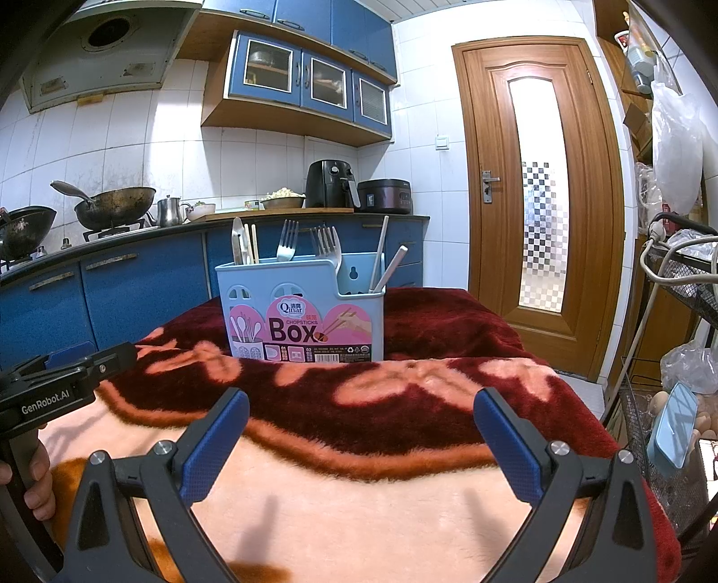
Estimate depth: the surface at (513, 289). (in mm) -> The surface at (513, 289) is at a depth of 1310 mm.
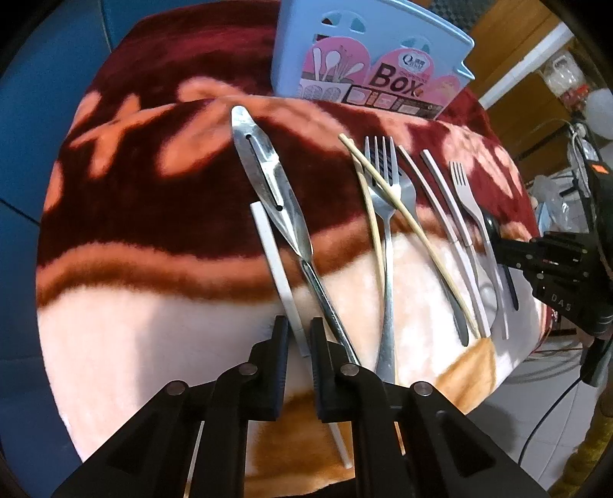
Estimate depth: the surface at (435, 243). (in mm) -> The surface at (435, 243) is at a depth of 155 mm.
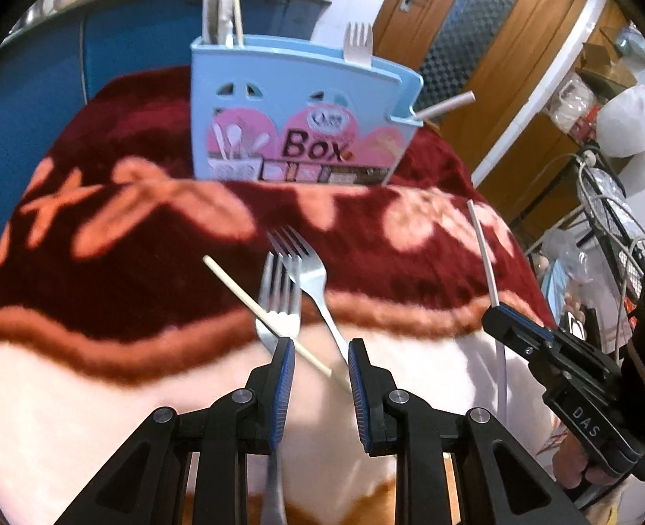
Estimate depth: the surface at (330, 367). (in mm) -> The surface at (330, 367) is at a depth of 140 mm.
